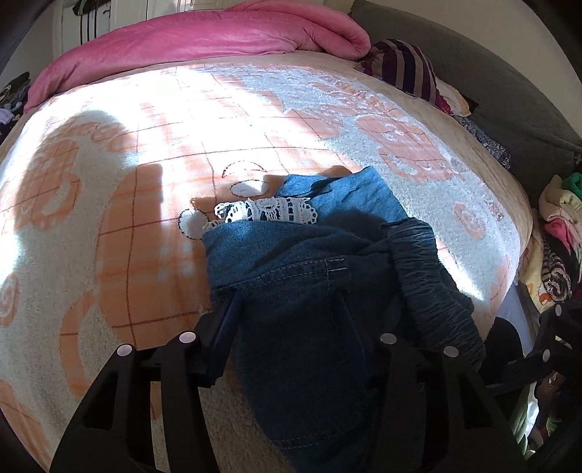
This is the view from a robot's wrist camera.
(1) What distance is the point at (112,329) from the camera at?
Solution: The point at (112,329) lies at roughly 0.103 meters from the camera.
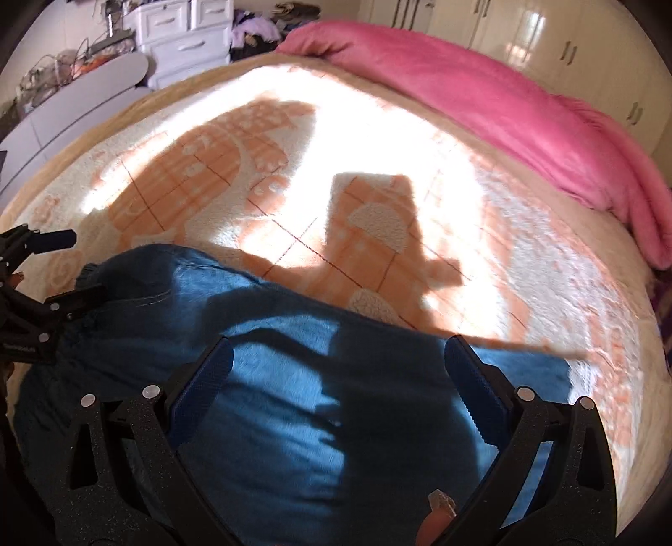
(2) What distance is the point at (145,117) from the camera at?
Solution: The point at (145,117) lies at roughly 0.317 meters from the camera.
